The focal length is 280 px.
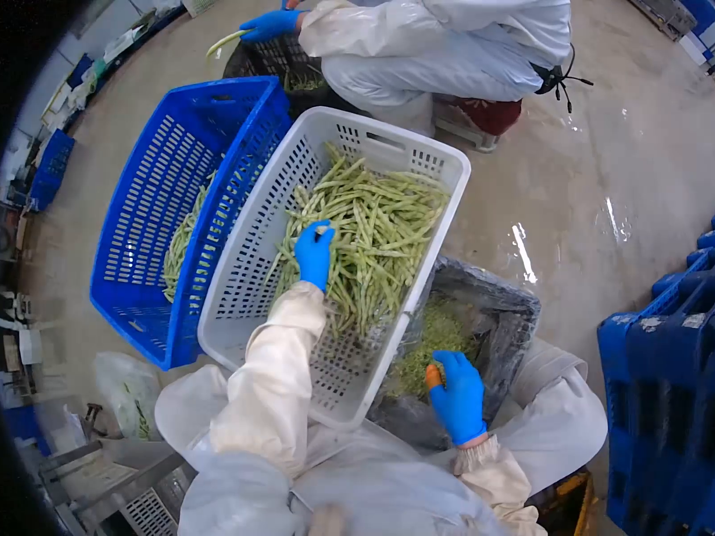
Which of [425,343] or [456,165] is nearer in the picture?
[456,165]

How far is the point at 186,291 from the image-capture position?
0.449 m

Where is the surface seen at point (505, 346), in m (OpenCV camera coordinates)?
(0.326, 0.175, 0.529)

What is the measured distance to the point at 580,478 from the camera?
0.434 meters

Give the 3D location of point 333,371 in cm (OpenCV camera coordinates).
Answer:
(-7.0, 27.4, 69.6)

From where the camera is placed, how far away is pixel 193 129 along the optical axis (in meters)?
0.760

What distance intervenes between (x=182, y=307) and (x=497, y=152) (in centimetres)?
93.8

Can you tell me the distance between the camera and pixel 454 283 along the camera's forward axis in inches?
23.85

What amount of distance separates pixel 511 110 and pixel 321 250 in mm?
607

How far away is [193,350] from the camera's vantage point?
48.3 centimetres

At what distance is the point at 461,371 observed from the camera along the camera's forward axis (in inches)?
13.91

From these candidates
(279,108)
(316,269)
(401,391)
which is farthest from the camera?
(401,391)

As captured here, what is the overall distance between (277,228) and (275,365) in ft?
1.300

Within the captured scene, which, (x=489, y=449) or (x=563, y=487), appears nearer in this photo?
(x=489, y=449)

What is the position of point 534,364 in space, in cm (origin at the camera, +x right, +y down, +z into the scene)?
(35.0, 19.2, 44.1)

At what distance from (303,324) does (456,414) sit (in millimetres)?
258

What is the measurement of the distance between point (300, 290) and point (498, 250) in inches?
22.50

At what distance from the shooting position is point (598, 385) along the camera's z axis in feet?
1.849

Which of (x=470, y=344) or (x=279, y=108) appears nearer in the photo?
(x=279, y=108)

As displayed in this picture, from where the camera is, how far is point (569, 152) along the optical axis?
0.673 m

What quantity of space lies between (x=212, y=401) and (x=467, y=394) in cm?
41.4

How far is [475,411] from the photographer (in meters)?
0.321

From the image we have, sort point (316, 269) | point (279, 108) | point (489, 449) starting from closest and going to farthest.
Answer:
point (489, 449), point (316, 269), point (279, 108)
